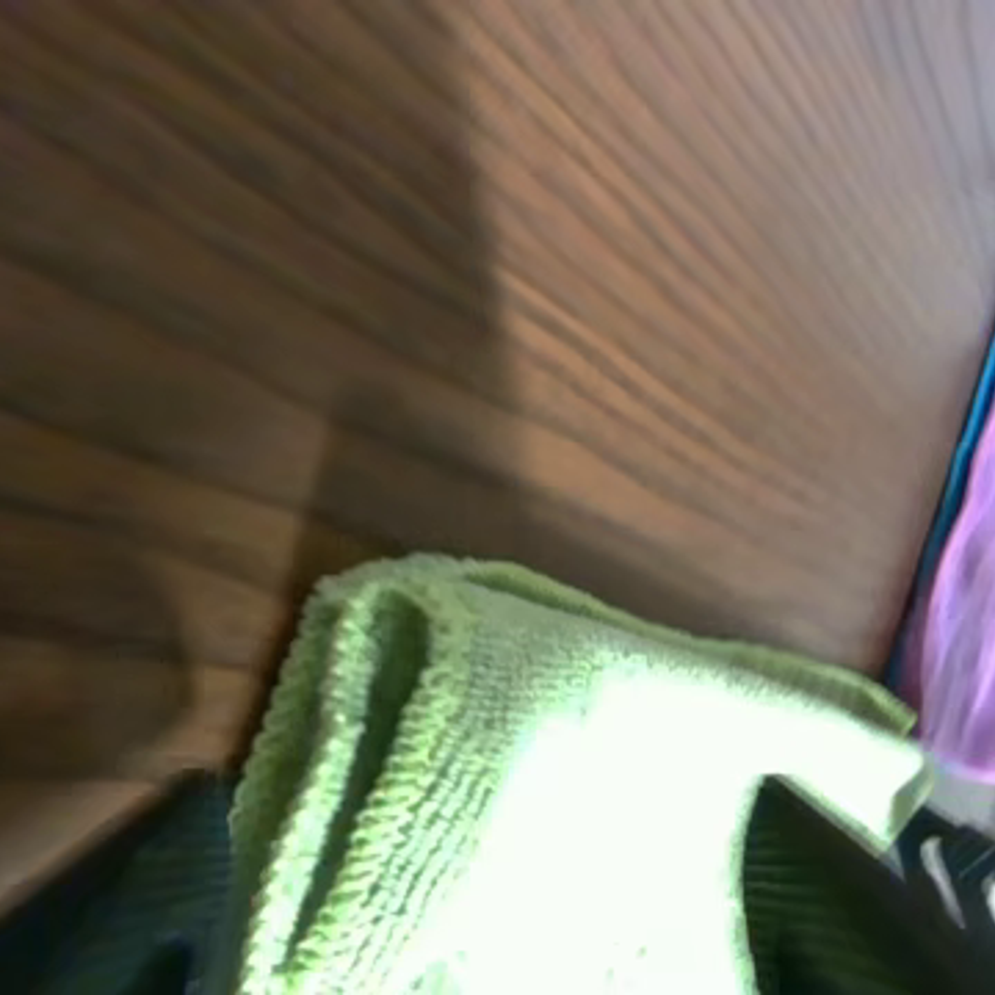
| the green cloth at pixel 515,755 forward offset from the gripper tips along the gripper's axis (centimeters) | 2.6 |
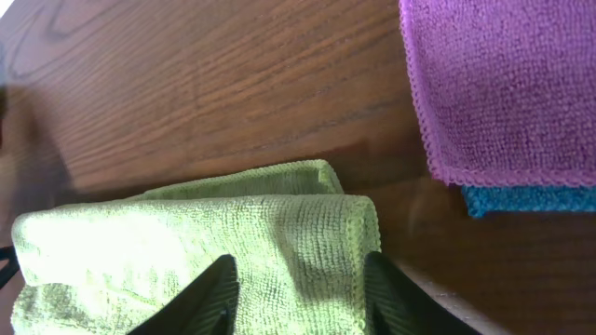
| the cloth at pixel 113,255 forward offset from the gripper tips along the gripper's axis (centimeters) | 7.1 |
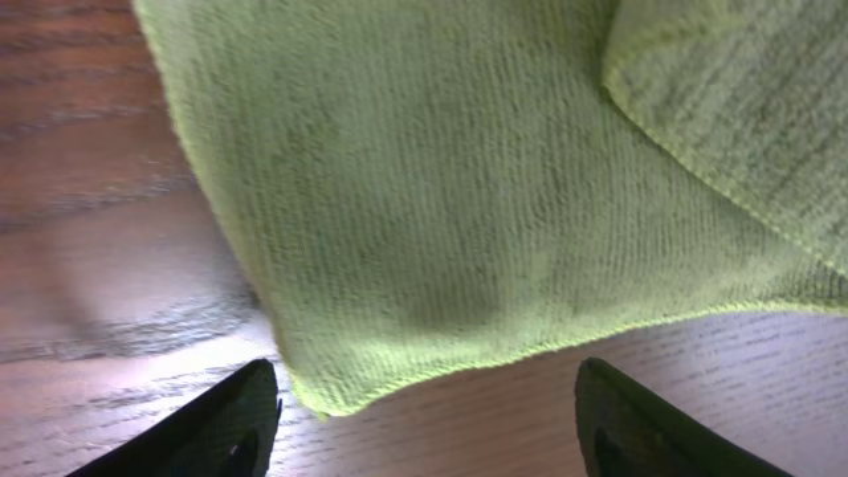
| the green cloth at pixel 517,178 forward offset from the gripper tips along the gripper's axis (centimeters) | 1.9 |
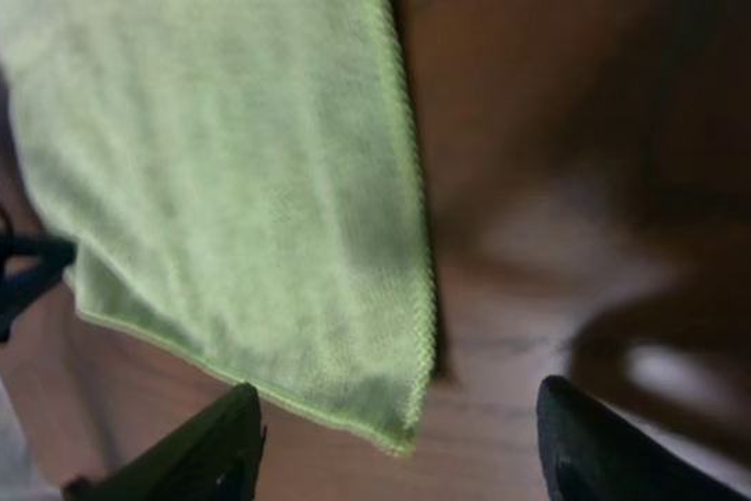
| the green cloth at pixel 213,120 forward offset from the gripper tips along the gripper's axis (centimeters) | 9.1 |
